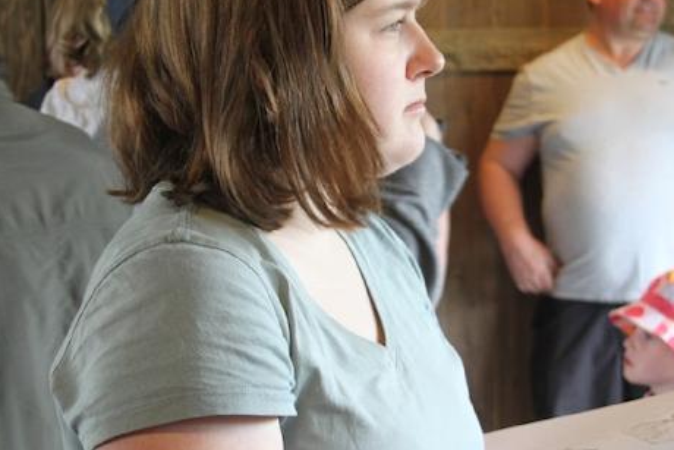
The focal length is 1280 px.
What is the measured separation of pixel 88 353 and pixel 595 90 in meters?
2.80

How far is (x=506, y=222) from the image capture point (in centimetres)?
363

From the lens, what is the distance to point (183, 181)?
3.34 ft

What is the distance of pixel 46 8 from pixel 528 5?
4.49 ft

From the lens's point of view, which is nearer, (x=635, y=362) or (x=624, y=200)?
(x=635, y=362)

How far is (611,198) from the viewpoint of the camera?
3478 millimetres

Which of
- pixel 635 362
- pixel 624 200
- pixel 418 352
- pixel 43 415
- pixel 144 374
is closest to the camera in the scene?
pixel 144 374

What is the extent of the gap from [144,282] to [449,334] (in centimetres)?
296

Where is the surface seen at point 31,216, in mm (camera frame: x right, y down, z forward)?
(-389, -11, 1659)

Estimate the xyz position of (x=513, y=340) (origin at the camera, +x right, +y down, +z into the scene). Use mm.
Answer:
(528, 346, 3814)

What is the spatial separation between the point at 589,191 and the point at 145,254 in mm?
2696

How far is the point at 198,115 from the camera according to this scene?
1025mm

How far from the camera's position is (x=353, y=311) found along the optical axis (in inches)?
42.1

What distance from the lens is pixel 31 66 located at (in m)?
3.72

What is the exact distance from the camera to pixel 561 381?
354 cm

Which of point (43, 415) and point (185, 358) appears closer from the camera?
point (185, 358)

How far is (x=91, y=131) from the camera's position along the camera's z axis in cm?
299

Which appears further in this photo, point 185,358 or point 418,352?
point 418,352

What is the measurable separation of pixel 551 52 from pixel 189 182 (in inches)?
109

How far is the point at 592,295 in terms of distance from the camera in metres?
3.50

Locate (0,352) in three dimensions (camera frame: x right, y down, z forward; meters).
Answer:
(-0.41, 0.16, 1.58)

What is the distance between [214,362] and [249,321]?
0.05m

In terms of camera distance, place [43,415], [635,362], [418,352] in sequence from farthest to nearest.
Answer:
[635,362] → [43,415] → [418,352]
